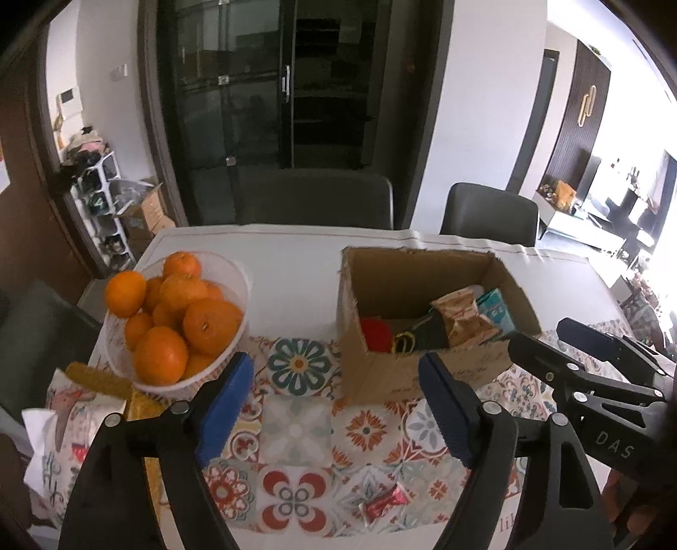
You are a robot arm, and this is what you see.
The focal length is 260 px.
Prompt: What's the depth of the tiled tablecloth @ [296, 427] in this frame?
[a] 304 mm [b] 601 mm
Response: [a]

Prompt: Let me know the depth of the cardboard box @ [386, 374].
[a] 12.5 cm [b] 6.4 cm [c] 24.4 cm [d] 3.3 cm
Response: [c]

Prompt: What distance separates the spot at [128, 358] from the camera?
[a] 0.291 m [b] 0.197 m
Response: [a]

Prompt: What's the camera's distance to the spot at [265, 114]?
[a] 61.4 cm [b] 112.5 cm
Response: [b]

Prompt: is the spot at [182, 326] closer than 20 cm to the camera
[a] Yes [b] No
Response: [b]

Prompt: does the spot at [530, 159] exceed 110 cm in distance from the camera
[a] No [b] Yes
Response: [b]

